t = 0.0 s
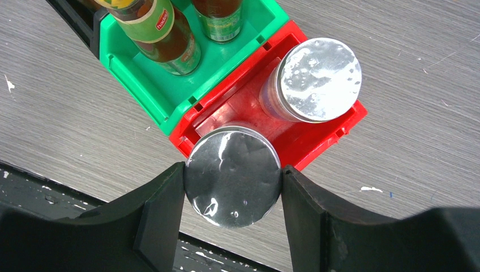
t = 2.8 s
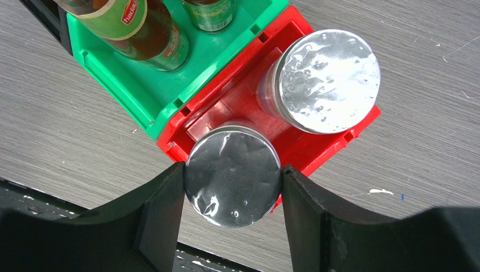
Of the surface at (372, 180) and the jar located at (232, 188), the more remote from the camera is the surface at (372, 180).
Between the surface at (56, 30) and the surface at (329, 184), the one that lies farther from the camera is the surface at (329, 184).
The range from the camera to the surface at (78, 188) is 30.3 cm.
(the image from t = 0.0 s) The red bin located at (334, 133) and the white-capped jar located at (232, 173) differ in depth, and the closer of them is the white-capped jar.
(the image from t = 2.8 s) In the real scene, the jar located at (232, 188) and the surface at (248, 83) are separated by 17.1 cm, point to point.
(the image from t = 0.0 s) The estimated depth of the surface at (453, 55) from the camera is 31.0 cm.
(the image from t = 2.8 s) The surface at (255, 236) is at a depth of 30.8 cm.
